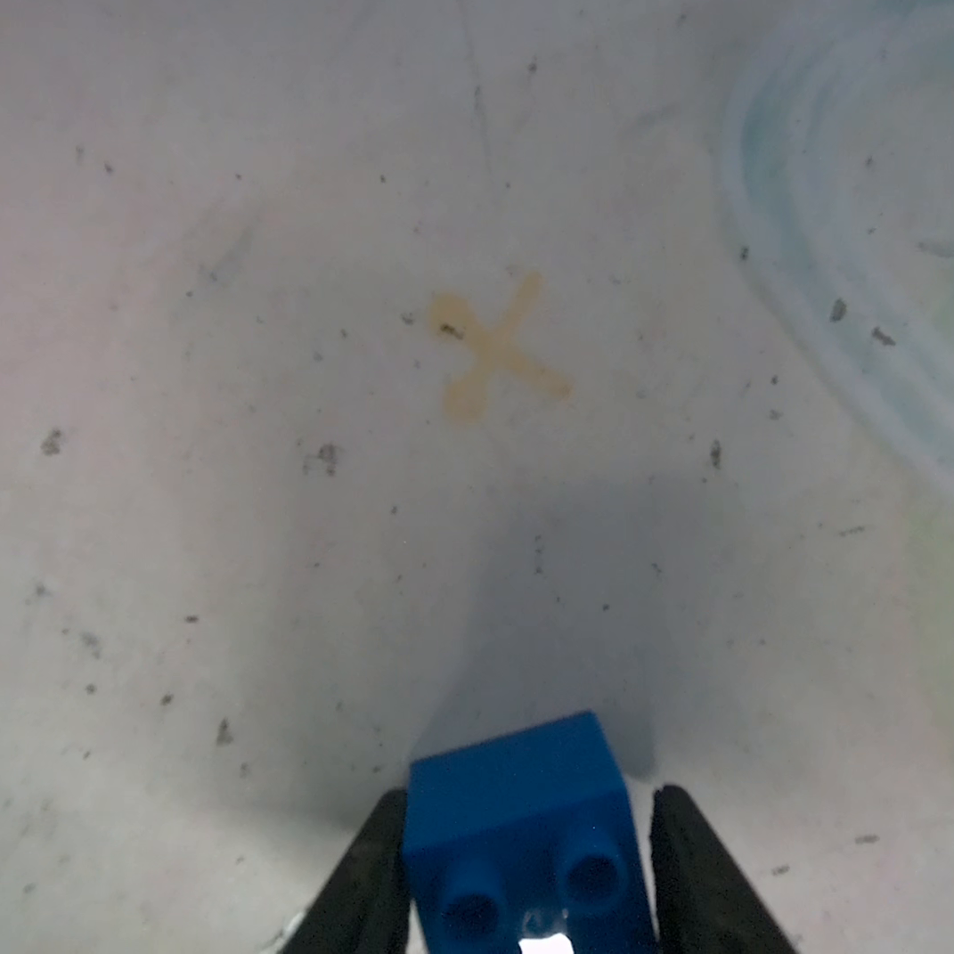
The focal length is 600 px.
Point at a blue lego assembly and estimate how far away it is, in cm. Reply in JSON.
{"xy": [519, 826], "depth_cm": 7.7}
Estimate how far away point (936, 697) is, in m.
0.108
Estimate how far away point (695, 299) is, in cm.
9.4
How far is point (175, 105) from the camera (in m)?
0.082
